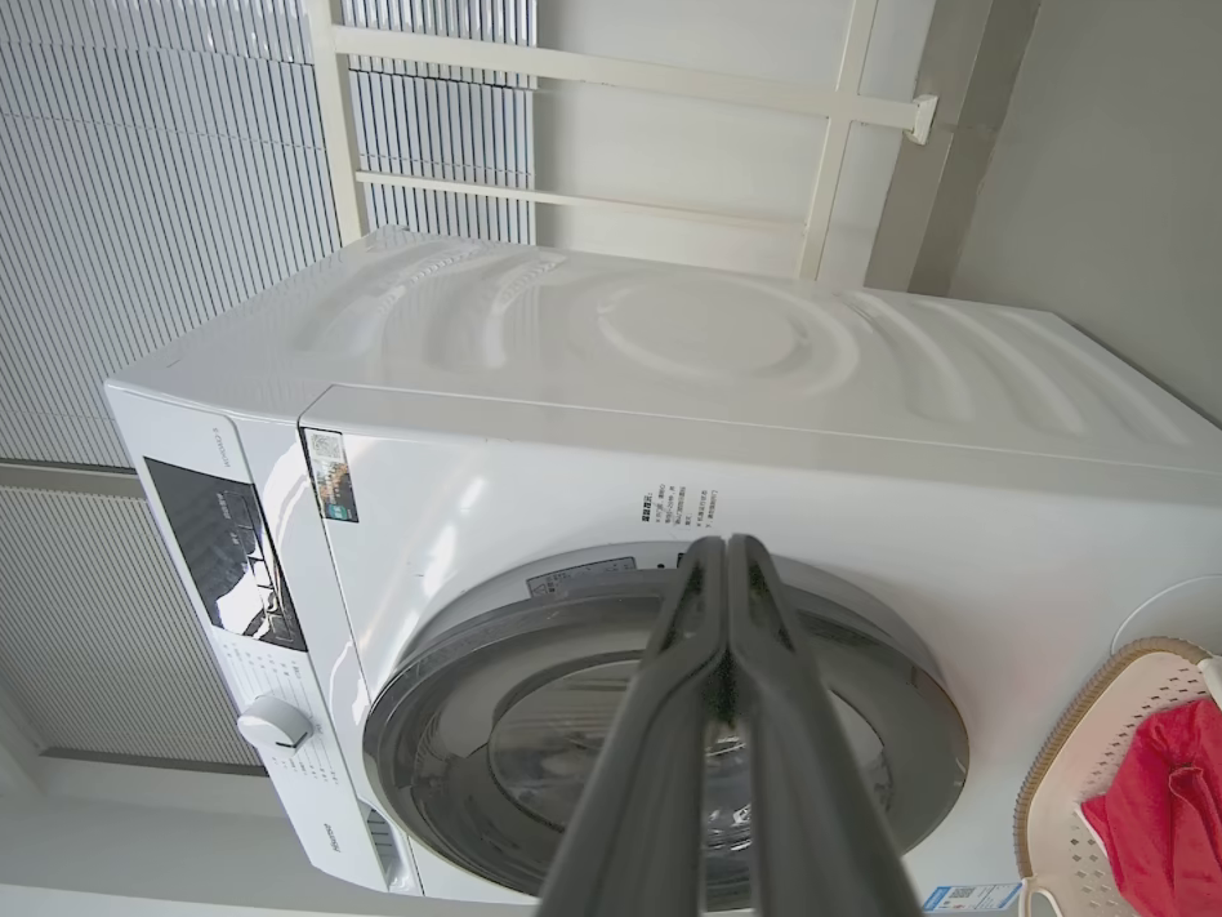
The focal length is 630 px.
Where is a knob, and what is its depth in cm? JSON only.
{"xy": [275, 725], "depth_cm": 52.2}
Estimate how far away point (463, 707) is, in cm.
47.4
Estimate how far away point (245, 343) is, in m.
0.466
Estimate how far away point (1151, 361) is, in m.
0.664
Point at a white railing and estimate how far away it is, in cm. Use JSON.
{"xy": [647, 74], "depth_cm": 106.6}
